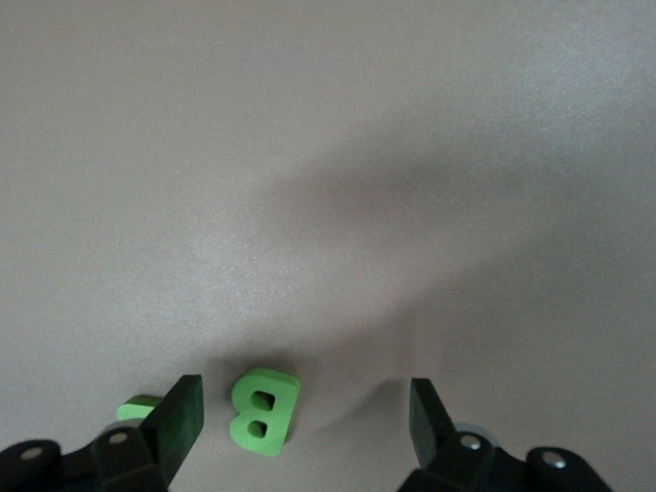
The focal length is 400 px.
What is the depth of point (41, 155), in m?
0.163
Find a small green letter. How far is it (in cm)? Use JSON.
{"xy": [264, 394], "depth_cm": 15.9}
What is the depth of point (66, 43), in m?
0.161
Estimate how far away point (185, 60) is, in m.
0.158
